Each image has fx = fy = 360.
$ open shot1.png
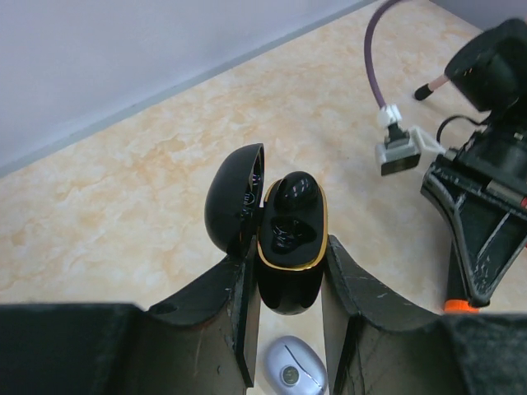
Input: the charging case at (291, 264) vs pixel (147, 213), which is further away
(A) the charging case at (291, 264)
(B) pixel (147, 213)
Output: (B) pixel (147, 213)
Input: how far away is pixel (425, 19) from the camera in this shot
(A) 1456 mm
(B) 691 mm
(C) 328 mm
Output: (B) 691 mm
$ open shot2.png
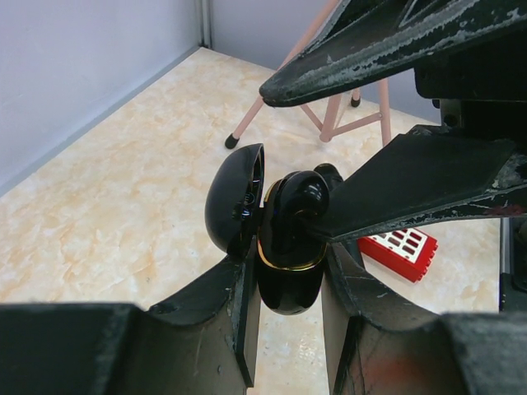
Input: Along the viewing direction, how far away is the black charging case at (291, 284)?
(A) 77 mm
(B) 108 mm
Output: (B) 108 mm
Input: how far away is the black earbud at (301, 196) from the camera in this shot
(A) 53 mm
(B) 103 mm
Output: (B) 103 mm
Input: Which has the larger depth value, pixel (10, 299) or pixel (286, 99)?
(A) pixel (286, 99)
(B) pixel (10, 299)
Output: (B) pixel (10, 299)
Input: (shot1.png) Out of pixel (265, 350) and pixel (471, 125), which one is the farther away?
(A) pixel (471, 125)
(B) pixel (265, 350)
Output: (A) pixel (471, 125)
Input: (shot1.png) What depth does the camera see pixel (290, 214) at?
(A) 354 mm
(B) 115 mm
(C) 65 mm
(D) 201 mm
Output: (B) 115 mm
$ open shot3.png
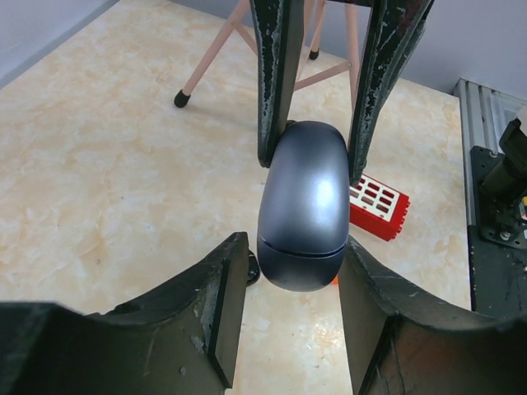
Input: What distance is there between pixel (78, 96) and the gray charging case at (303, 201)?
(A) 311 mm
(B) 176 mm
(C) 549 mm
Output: (C) 549 mm
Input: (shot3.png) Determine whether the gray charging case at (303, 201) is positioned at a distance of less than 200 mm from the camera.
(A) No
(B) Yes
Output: (B) Yes
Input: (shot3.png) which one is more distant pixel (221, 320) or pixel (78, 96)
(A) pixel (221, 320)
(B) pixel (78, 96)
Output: (B) pixel (78, 96)
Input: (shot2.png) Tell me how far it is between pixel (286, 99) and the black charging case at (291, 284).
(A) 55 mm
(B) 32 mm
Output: (A) 55 mm
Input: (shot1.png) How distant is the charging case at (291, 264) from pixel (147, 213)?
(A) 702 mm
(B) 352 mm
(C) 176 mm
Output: (B) 352 mm
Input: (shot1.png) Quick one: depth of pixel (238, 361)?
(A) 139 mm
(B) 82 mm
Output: (B) 82 mm
